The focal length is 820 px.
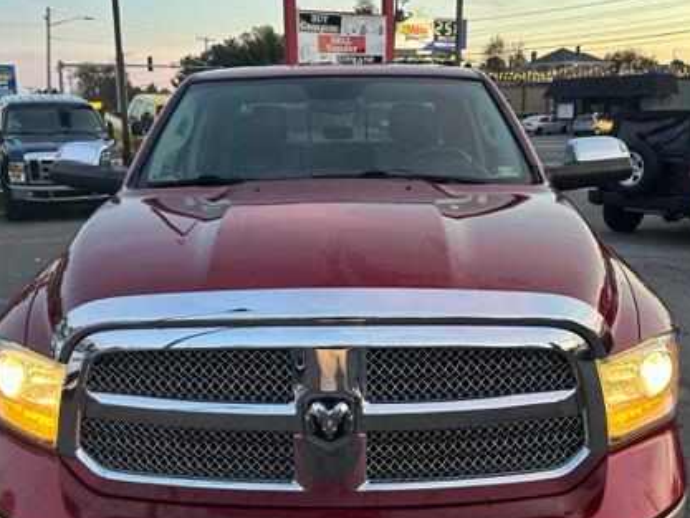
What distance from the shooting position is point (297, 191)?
3.04 meters

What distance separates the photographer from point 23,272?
869cm

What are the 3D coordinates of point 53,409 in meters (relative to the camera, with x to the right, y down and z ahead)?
(-0.74, 0.38, 2.07)

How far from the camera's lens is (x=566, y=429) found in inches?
79.7

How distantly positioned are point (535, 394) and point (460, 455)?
0.23 meters

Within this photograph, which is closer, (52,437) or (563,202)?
(52,437)

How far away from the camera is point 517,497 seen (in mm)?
1958

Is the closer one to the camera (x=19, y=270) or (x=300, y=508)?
(x=300, y=508)

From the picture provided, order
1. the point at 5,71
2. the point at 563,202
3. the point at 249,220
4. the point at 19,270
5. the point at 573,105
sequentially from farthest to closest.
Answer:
the point at 573,105 → the point at 5,71 → the point at 19,270 → the point at 563,202 → the point at 249,220

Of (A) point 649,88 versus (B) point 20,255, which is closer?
(B) point 20,255

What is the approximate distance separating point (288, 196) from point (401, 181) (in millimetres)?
525

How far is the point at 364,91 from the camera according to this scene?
3.83 m

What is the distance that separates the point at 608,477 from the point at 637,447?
150 millimetres

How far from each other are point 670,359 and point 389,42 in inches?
713

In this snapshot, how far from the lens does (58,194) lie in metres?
12.8

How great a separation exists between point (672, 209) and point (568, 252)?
8.85m

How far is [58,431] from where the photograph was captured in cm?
204

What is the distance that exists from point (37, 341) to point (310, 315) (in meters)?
0.78

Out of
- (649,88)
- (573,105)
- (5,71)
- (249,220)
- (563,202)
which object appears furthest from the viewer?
(573,105)

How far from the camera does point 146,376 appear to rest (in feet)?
6.54

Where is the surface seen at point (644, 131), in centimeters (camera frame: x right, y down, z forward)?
(398, -169, 1099)

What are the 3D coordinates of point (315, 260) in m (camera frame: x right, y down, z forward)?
(-0.08, 0.00, 2.14)

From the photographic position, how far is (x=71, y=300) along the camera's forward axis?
7.01 feet
